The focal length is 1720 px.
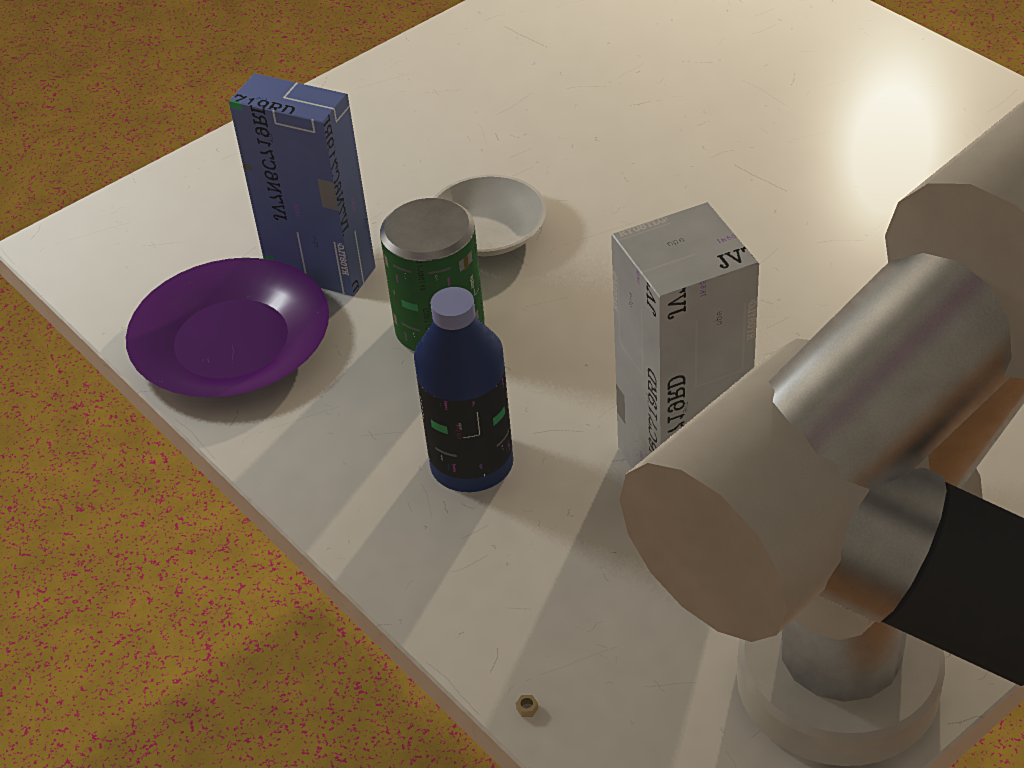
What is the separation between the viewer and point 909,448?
2.567ft

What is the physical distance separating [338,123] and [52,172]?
174.7 centimetres

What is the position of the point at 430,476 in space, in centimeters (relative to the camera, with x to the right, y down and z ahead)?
(-6.1, 7.0, 129.3)

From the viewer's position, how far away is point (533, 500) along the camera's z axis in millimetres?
1270

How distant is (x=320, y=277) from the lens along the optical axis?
144.4cm

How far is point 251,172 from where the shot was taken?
139.0 cm

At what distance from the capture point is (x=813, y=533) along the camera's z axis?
0.770 meters

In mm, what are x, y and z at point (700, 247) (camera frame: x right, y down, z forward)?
(125, -90, 1135)

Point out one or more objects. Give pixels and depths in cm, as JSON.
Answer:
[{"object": "bottle", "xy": [463, 396], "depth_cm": 120.8}, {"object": "box", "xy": [678, 322], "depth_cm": 112.6}]

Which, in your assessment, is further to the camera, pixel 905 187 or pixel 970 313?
pixel 905 187

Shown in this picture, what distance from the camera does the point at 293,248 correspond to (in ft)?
4.701

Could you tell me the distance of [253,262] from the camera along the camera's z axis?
4.774ft

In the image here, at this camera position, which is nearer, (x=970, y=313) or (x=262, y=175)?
(x=970, y=313)

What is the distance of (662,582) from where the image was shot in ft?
2.755

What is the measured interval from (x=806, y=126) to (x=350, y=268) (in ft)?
1.479

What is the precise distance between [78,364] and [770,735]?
5.676ft

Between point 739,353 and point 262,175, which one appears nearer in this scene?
point 739,353

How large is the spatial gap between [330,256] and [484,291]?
0.131m
